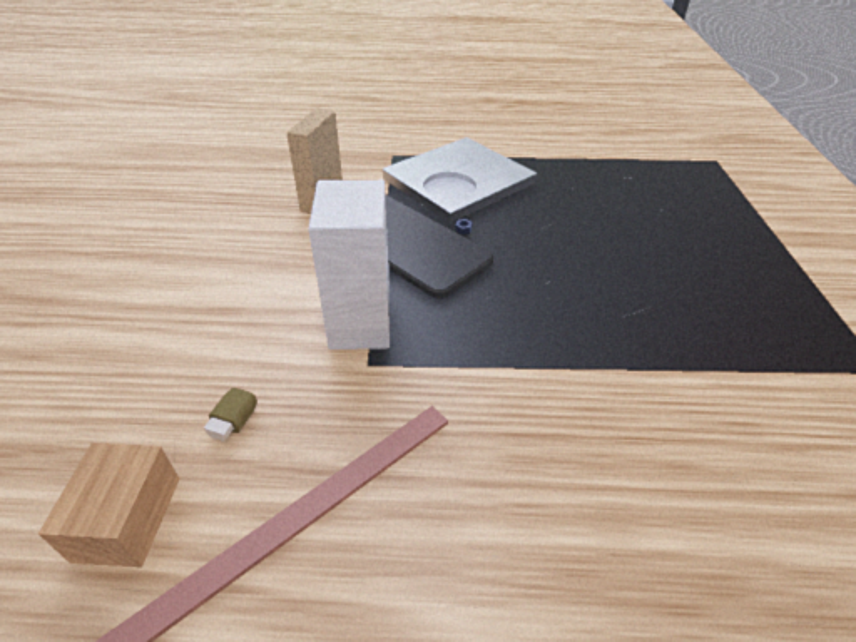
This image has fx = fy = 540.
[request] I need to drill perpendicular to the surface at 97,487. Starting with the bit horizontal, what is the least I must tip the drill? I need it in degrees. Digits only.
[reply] 90
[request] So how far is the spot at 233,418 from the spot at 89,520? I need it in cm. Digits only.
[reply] 8
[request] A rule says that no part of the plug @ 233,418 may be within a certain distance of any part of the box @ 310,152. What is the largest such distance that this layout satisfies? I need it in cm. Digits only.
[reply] 21
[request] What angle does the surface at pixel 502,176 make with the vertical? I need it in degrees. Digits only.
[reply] 90
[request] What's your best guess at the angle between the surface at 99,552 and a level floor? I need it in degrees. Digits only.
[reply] 90
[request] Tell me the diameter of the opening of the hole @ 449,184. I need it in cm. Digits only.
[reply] 5
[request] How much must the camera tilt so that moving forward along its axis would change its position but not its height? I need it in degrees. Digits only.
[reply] 44
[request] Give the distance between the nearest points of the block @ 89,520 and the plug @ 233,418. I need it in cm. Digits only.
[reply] 3
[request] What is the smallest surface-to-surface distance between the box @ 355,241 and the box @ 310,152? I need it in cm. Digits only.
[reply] 11
